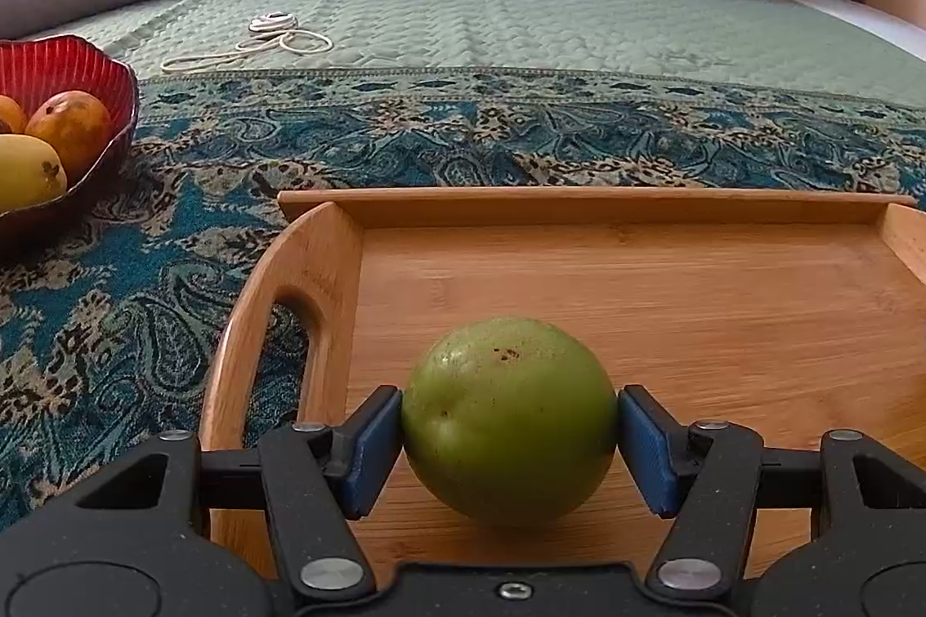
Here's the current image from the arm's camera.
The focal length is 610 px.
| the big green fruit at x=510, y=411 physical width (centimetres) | 4.8 |
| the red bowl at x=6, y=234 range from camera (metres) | 0.246 |
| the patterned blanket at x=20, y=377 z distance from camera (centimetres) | 19.4 |
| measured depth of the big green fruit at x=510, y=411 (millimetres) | 127 |
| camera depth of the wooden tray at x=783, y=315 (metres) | 0.259 |
